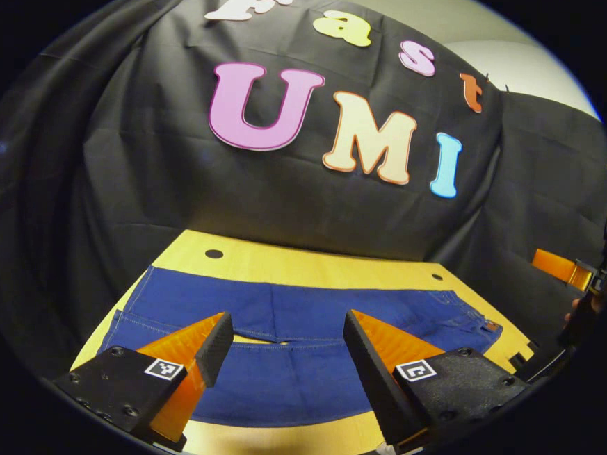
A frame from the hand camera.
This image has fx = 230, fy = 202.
How far from the camera would you say the booth wall at pixel (277, 198) is, in metres? Reply in plain English.
=> The camera is separated from the booth wall at pixel (277, 198) by 0.642 m.
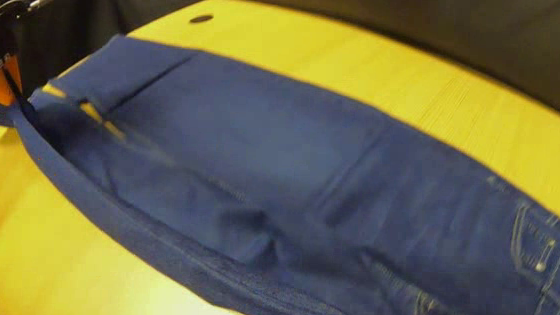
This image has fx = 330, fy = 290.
How far from the camera would you say the surface at (543, 265) is, in metres? Reply in plain English.
=> The camera is separated from the surface at (543, 265) by 0.193 m.
